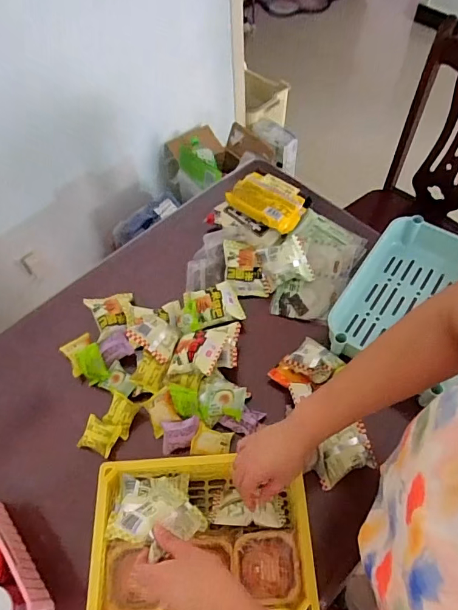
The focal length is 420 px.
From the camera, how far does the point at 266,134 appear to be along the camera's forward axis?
1.78m

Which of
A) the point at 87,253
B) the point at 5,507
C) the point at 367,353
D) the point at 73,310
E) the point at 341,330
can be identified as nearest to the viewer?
the point at 367,353

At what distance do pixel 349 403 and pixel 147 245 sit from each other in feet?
2.06

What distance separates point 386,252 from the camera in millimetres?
895

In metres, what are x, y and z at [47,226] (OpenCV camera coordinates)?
(-0.580, -0.244, 1.417)

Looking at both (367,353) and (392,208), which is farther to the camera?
(392,208)

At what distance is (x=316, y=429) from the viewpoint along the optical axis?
1.628ft

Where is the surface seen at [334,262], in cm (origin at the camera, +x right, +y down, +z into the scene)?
(21.5, -8.3, 86.2)

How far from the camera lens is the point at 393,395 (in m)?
0.48

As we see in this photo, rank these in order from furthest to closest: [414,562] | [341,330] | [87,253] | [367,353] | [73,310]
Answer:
[87,253] > [73,310] > [341,330] > [367,353] > [414,562]

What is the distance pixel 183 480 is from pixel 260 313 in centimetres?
36.4

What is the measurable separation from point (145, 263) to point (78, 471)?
0.46 metres

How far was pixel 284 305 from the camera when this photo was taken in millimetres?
852

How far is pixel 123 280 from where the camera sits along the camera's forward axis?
94.0 centimetres

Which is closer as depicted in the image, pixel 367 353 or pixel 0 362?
pixel 367 353

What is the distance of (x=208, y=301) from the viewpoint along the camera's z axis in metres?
0.82

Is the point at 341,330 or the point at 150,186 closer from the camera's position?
the point at 341,330

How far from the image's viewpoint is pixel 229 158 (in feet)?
5.21

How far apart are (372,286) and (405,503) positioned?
0.57 m

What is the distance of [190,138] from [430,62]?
763mm

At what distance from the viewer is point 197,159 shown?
1509 mm

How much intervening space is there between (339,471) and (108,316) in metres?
0.51

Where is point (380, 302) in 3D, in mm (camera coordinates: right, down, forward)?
(306, -3, 842)
